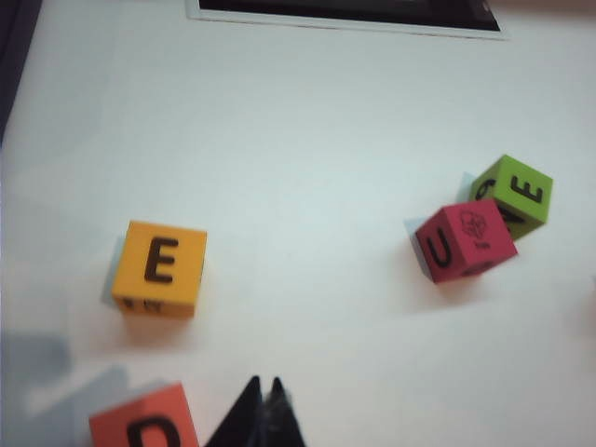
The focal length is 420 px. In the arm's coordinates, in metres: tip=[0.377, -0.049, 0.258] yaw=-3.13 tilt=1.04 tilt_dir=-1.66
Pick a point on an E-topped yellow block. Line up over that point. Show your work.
E-topped yellow block: pixel (160, 267)
Where the gripper would land: (229, 443)
Gap right in the picture ≈ -0.057 m
Gap up in the picture ≈ 0.096 m
Picture right, in the arm's axes = (cos(yaw), sin(yaw)) = (cos(-3.13), sin(-3.13)) = (-1.000, -0.012)
Picture up, in the arm's axes = (-sin(yaw), cos(yaw)) = (0.012, -1.000)
Move = gap right * picture right + gap up * picture up = -0.057 * (-1.000, -0.012) + 0.096 * (0.012, -1.000) = (0.058, -0.095) m
Goal = tip + move = (0.377, -0.049) + (0.058, -0.095) = (0.435, -0.144) m
Distance to move = sqrt(0.058^2 + (-0.095)^2) = 0.111 m
Lined up before the move (within 0.02 m)? 0.111 >= 0.02, so no
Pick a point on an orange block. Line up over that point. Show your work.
Orange block: pixel (155, 419)
Where the gripper would land: (229, 443)
Gap right in the picture ≈ -0.043 m
Gap up in the picture ≈ 0.007 m
Picture right, in the arm's axes = (cos(yaw), sin(yaw)) = (cos(-3.13), sin(-3.13)) = (-1.000, -0.012)
Picture up, in the arm's axes = (-sin(yaw), cos(yaw)) = (0.012, -1.000)
Move = gap right * picture right + gap up * picture up = -0.043 * (-1.000, -0.012) + 0.007 * (0.012, -1.000) = (0.043, -0.006) m
Goal = tip + move = (0.377, -0.049) + (0.043, -0.006) = (0.420, -0.055) m
Distance to move = sqrt(0.043^2 + (-0.006)^2) = 0.043 m
Lined up before the move (within 0.02 m)? 0.043 >= 0.02, so no
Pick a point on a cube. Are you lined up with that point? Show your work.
Cube: pixel (520, 190)
Where the gripper would land: (229, 443)
Gap right in the picture ≈ 0.226 m
Gap up in the picture ≈ 0.202 m
Picture right, in the arm's axes = (cos(yaw), sin(yaw)) = (cos(-3.13), sin(-3.13)) = (-1.000, -0.012)
Picture up, in the arm's axes = (-sin(yaw), cos(yaw)) = (0.012, -1.000)
Move = gap right * picture right + gap up * picture up = 0.226 * (-1.000, -0.012) + 0.202 * (0.012, -1.000) = (-0.224, -0.205) m
Goal = tip + move = (0.377, -0.049) + (-0.224, -0.205) = (0.153, -0.254) m
Distance to move = sqrt((-0.224)^2 + (-0.205)^2) = 0.304 m
Lined up (within 0.02 m)? 0.304 >= 0.02, so no
